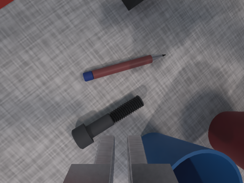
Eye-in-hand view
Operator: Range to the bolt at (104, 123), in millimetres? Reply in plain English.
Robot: The bolt at (104, 123) sits 194 mm from the camera.
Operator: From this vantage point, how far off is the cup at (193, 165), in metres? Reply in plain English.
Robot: Looking through the camera, the cup at (193, 165) is about 0.197 m away.
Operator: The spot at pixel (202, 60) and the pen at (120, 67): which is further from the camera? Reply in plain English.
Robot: From the camera's viewpoint, the farther of the spot at pixel (202, 60) and the pen at (120, 67) is the spot at pixel (202, 60).
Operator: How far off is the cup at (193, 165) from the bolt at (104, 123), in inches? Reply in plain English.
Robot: distance from the bolt at (104, 123) to the cup at (193, 165) is roughly 4.4 in
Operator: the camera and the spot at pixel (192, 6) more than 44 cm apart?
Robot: No
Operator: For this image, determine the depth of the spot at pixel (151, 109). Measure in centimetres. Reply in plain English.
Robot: The range from the camera to the spot at pixel (151, 109) is 22.9 cm.
